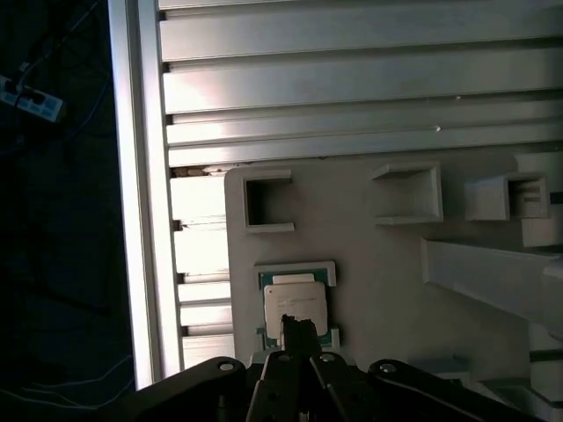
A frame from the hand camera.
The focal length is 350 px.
### camera to the grey fixture plate at column 379, row 273 distance pls
[inches]
10.0 inches or so.

### camera to the spot at column 120, row 52 distance pls
[inches]
10.1 inches or so.

### camera to the spot at column 101, row 192 distance pls
[inches]
42.5 inches or so.

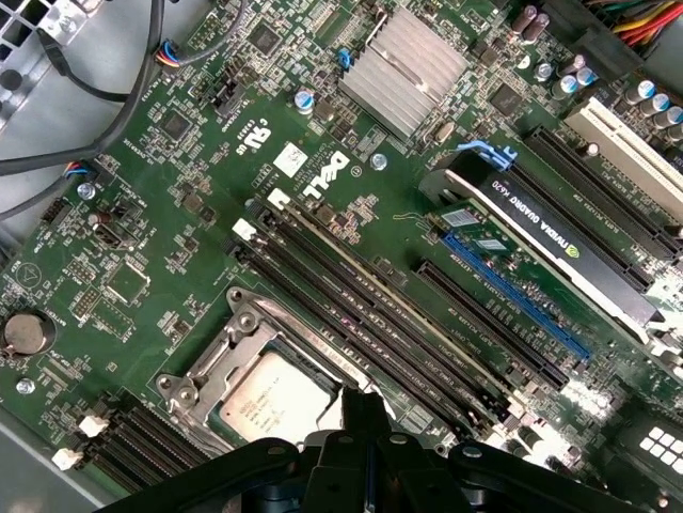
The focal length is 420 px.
### camera to the finned heatsink at column 411, row 64 distance pls
[inches]
7.7 inches or so.

### camera to the cpu at column 272, row 401 distance pls
[inches]
8.1 inches or so.

### camera to the spot at column 483, row 351 distance pls
[inches]
8.3 inches or so.

